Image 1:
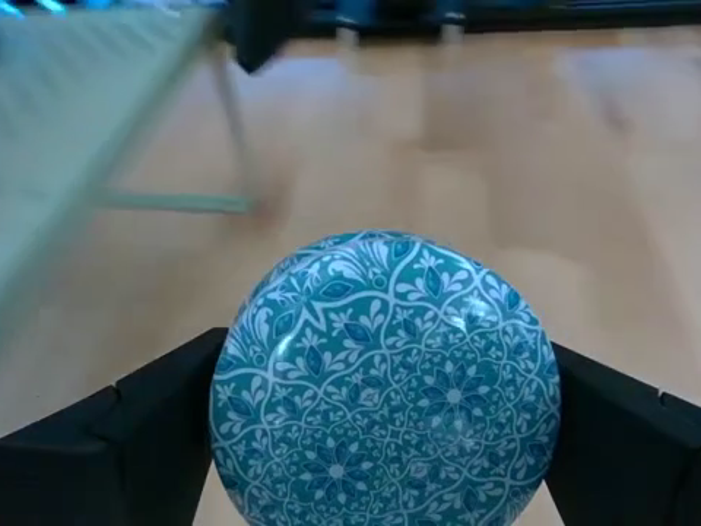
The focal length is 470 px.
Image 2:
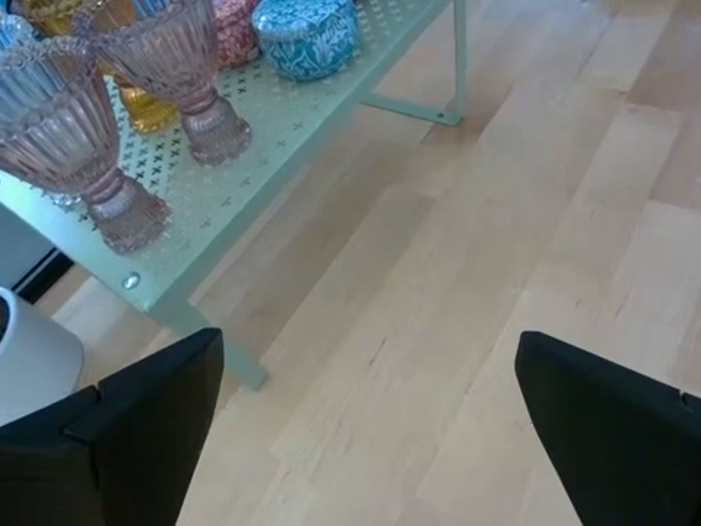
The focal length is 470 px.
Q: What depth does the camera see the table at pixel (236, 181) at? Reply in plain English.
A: That's 261 mm.
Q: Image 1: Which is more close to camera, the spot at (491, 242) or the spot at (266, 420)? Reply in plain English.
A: Pretty sure it's the spot at (266, 420).
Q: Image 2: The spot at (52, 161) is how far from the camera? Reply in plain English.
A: I'd estimate 193 mm.
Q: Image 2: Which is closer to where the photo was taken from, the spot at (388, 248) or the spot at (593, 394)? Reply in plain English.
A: The spot at (593, 394) is closest.
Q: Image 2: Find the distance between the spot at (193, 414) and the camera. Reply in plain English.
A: Depth: 87 mm.
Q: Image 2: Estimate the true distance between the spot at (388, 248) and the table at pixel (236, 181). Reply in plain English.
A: That's roughly 158 mm.
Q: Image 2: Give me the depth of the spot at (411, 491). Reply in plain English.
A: Roughly 281 mm from the viewpoint.
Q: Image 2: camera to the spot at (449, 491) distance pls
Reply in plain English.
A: Somewhere near 277 mm.
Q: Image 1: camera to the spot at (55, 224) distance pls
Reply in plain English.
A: Approximately 141 mm.
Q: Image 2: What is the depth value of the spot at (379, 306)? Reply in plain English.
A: The spot at (379, 306) sits about 356 mm away.
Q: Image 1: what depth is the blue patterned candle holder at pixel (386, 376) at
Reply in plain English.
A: The camera is 78 mm from the blue patterned candle holder at pixel (386, 376).
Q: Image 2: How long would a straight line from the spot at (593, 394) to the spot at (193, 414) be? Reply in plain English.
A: I'd say 71 mm.
